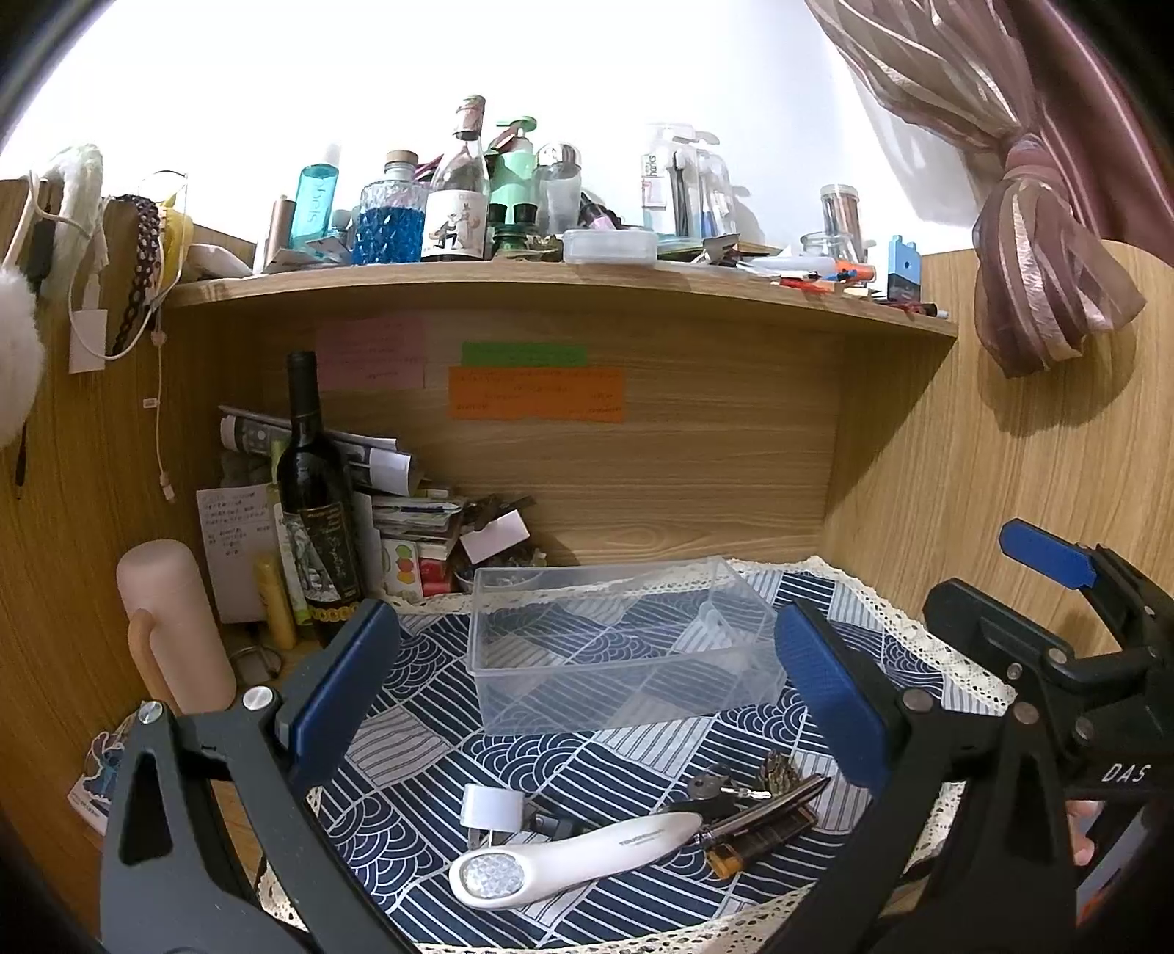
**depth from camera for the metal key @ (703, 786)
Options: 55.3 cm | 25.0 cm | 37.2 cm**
25.0 cm

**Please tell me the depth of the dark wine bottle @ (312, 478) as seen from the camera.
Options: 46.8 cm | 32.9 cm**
32.9 cm

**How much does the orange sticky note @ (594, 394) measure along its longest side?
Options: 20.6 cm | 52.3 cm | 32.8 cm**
20.6 cm

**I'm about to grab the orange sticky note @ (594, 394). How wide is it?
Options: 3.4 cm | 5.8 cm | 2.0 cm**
5.8 cm

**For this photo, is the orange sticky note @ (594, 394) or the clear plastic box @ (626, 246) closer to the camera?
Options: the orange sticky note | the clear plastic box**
the clear plastic box

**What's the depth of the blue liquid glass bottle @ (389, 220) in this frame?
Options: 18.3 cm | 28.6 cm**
28.6 cm

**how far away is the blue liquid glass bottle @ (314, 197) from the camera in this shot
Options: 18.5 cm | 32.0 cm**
32.0 cm

